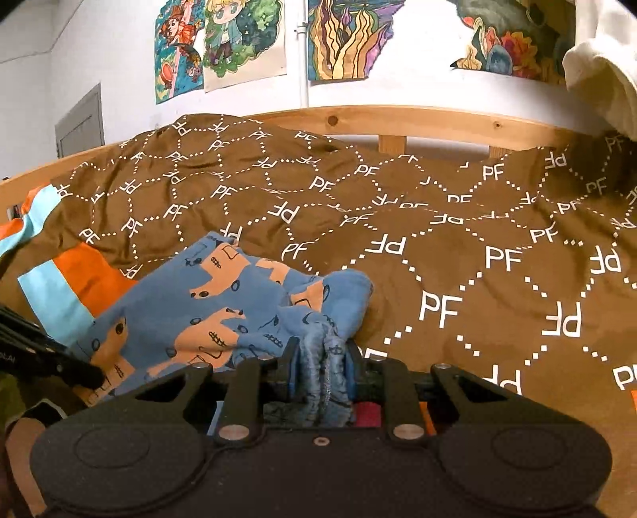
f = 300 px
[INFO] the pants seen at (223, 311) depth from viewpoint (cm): 20.9
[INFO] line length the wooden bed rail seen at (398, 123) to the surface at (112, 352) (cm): 50.4
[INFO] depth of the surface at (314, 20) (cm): 45.3
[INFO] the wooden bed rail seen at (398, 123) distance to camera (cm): 44.6
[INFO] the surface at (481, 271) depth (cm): 21.1
